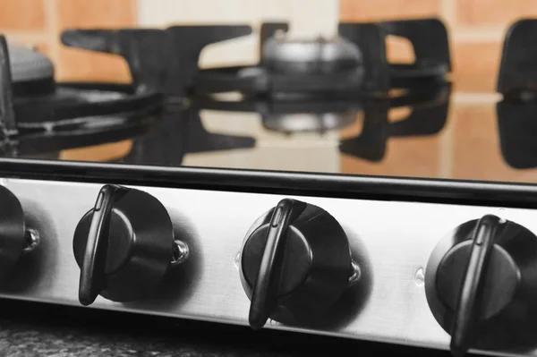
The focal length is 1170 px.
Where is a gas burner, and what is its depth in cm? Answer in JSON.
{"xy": [336, 62], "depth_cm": 76.4}
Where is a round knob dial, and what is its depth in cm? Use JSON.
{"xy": [294, 264], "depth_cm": 43.8}
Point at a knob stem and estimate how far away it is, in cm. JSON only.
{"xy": [272, 262], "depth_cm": 43.2}
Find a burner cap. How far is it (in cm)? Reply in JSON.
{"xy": [311, 55], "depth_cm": 76.6}
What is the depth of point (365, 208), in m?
0.45
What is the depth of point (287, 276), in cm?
43.9
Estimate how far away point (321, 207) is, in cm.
45.5
